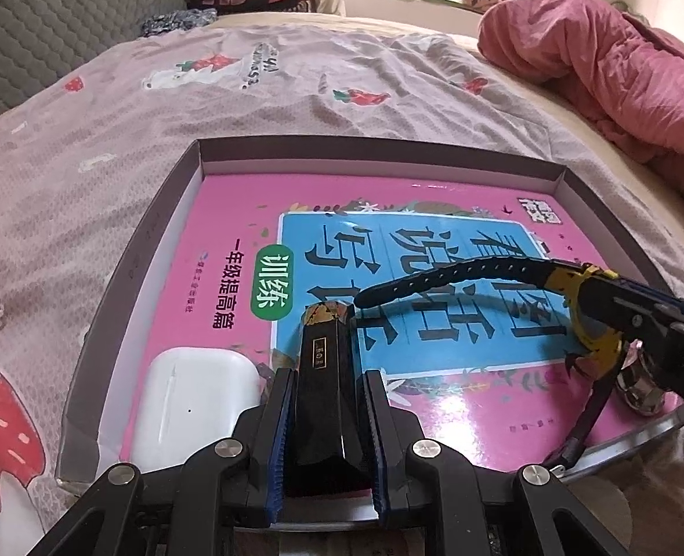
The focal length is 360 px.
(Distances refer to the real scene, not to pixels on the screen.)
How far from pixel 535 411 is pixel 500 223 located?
0.14m

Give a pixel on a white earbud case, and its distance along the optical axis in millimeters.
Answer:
[189, 400], 105 millimeters

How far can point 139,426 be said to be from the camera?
3.77 inches

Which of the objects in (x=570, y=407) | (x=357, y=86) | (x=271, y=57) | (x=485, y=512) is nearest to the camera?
(x=485, y=512)

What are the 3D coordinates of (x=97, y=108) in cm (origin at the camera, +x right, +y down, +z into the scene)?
(-30.4, -21.5, 33.5)

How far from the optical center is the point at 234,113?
0.33 m

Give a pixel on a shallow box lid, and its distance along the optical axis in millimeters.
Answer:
(145, 260), 155 millimeters

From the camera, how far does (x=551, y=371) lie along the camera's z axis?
14.7 cm

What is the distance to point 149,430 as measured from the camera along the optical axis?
0.311ft

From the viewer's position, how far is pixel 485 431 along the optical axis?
125mm

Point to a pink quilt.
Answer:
[645,80]

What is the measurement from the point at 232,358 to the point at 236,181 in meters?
0.15

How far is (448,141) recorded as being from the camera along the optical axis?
13.72 inches

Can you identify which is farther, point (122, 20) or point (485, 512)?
point (122, 20)

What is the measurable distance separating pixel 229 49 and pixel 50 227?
0.53m

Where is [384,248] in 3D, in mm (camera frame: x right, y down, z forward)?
(23, -16, 197)

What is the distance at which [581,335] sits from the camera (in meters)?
0.15

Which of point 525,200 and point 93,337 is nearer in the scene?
point 93,337

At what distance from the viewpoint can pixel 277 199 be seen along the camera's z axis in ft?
0.73

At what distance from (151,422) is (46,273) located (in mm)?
132
